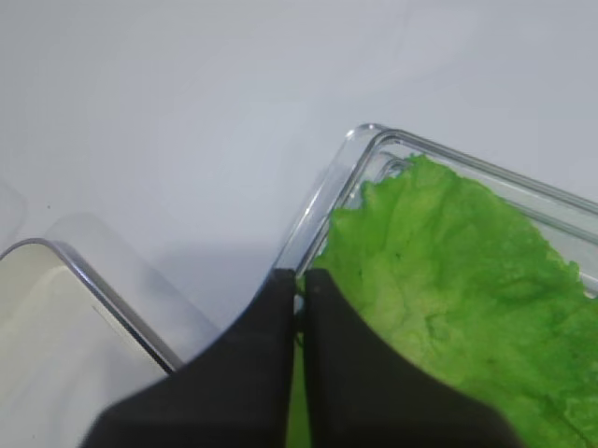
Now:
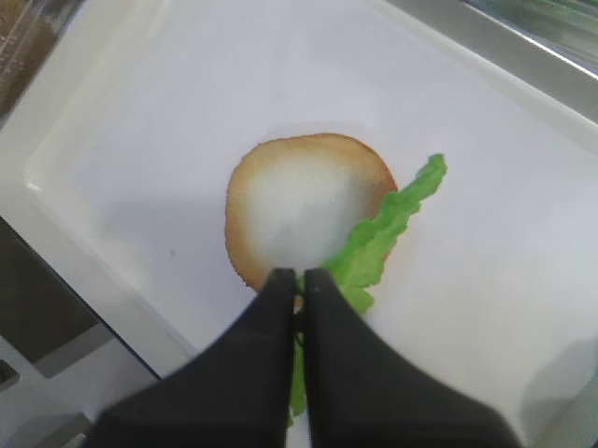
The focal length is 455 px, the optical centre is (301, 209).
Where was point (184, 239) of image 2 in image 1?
out of view
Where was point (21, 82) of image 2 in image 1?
out of view
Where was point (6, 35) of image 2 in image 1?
out of view
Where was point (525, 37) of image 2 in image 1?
out of view
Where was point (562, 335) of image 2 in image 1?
out of view
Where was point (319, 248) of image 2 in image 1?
out of view
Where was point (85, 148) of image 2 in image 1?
out of view
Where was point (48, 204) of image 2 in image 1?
out of view
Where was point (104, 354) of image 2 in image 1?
out of view
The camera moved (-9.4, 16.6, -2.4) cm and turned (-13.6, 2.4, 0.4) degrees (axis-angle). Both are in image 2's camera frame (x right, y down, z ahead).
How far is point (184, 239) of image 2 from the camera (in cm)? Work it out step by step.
Match in image 1: out of view, so can't triangulate
Estimated depth ~ 28.1 cm
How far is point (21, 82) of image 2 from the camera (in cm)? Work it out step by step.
Match in image 1: out of view, so can't triangulate
Estimated depth ~ 29.9 cm
